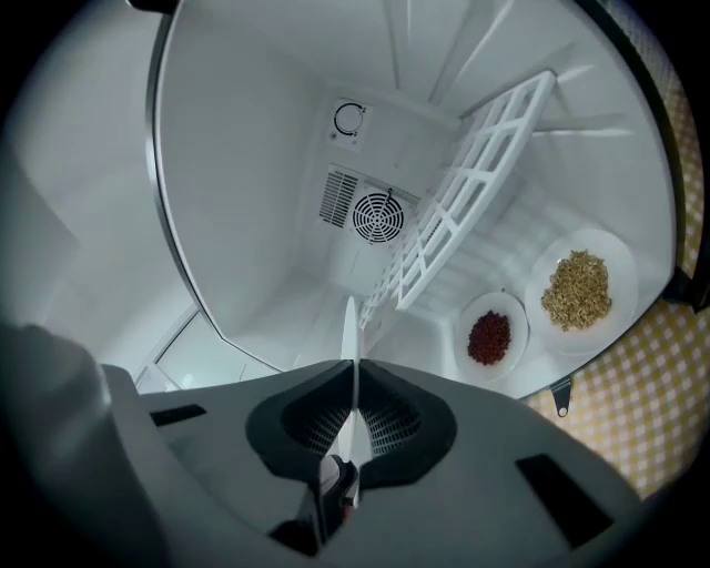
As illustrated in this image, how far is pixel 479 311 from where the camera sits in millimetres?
263

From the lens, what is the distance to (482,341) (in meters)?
0.235

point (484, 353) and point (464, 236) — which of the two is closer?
point (464, 236)

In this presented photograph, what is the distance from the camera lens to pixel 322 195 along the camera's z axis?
26.0 centimetres

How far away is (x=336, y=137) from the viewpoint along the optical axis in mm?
199

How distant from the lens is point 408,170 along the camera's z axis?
0.207 meters

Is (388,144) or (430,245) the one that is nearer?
(430,245)

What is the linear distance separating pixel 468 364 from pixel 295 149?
1.404 ft

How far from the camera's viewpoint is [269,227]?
218 mm

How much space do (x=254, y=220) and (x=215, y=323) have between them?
0.491ft

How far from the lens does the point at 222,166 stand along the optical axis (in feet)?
0.345

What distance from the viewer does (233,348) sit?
0.744ft

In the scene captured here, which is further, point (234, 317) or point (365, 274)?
point (365, 274)

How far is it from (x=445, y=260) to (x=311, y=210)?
255 mm

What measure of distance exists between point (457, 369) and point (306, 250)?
37.9cm

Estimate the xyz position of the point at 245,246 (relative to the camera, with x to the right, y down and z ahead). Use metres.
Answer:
(-0.140, -0.041, 0.188)

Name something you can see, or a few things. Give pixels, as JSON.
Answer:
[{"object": "white wire shelf", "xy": [466, 211]}]

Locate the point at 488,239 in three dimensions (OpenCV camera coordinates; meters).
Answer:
(0.217, -0.066, 0.231)
